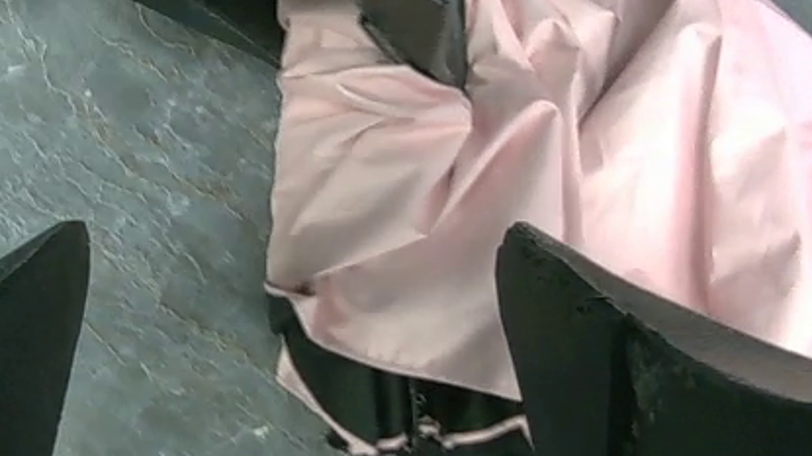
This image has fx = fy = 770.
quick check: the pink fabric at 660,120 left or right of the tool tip right
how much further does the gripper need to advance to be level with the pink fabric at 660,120 around 4.8 cm
